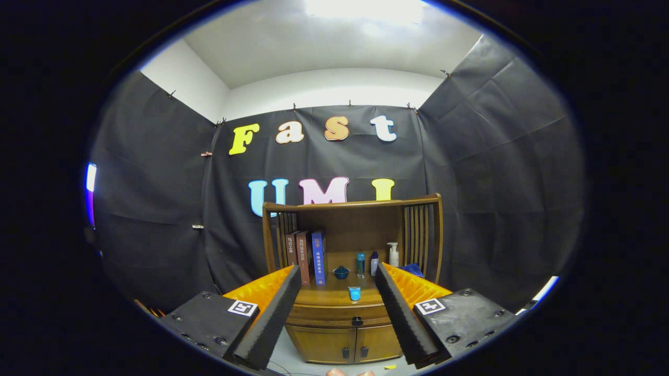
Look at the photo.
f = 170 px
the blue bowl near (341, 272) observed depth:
26.5 in
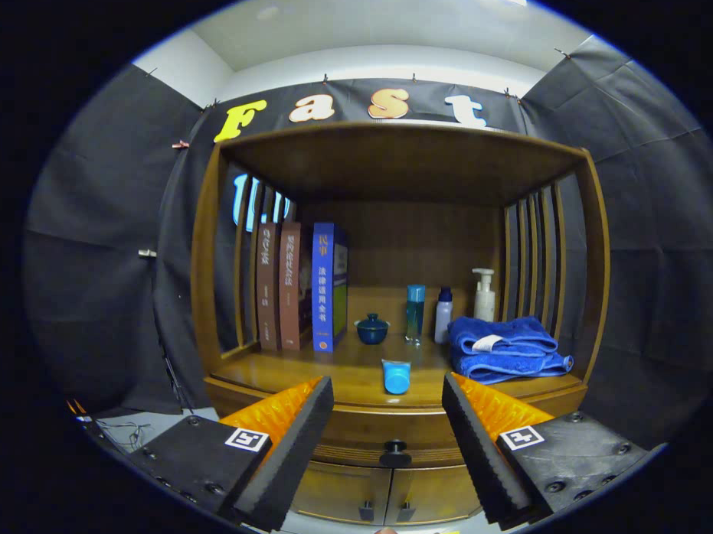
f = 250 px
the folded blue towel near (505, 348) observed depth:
11.0 in
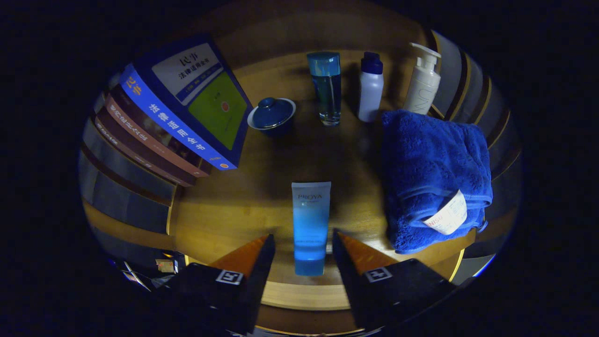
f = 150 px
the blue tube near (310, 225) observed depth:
6.1 in
